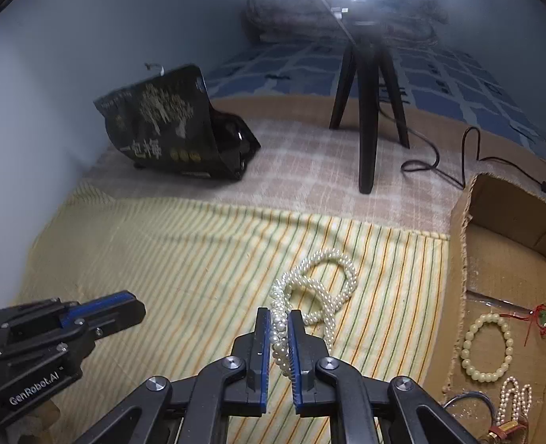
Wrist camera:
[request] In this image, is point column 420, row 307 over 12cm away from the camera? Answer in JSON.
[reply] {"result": true}
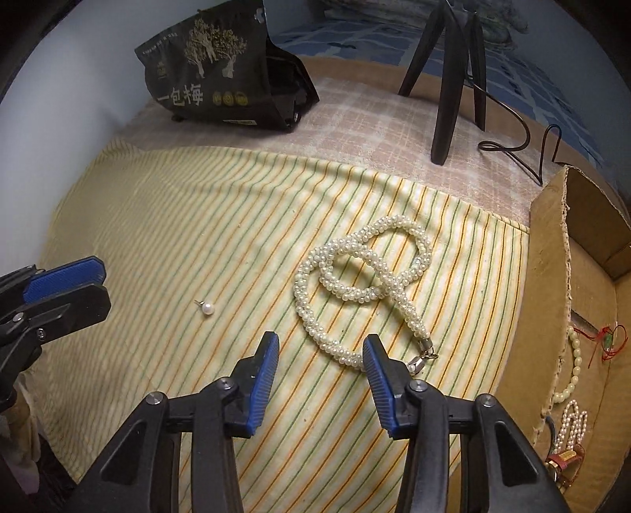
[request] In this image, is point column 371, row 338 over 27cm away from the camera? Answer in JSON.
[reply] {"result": false}
